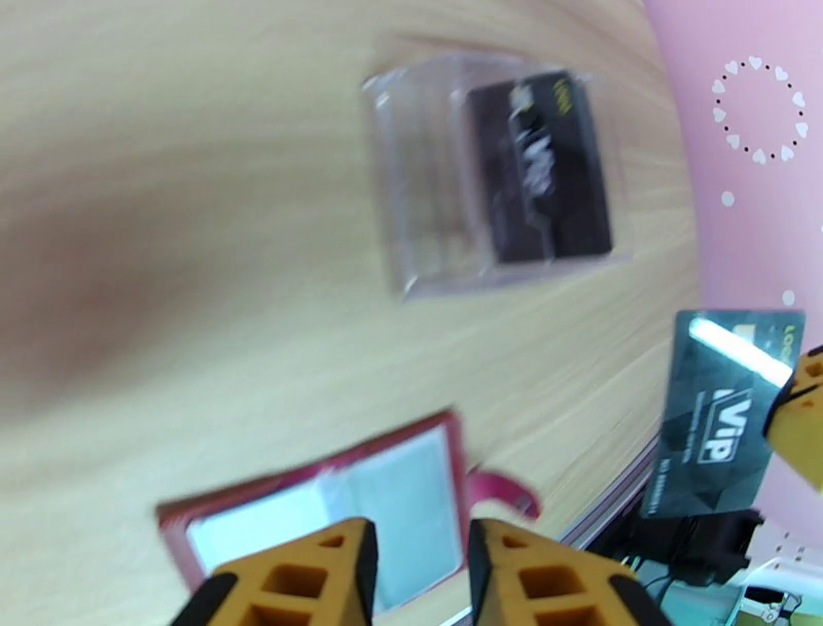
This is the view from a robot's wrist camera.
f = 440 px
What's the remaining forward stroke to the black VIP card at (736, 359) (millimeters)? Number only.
32
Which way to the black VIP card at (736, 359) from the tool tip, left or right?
right
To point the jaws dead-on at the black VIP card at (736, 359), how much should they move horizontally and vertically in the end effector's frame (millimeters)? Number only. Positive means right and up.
(101, 24)
